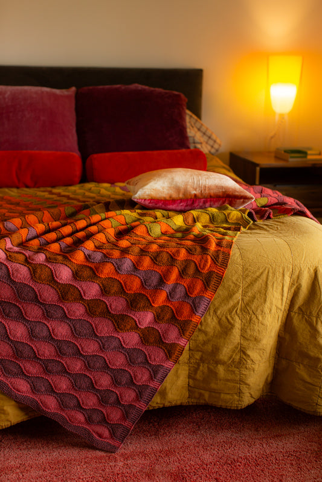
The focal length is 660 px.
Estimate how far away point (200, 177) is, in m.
2.359
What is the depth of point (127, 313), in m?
2.020
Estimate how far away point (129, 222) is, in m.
2.250
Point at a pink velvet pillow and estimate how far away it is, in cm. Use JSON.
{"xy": [186, 190], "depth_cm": 234.2}
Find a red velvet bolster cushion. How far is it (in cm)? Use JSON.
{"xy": [140, 163], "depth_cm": 284.3}
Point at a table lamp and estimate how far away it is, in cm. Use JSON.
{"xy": [284, 81], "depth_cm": 350.5}
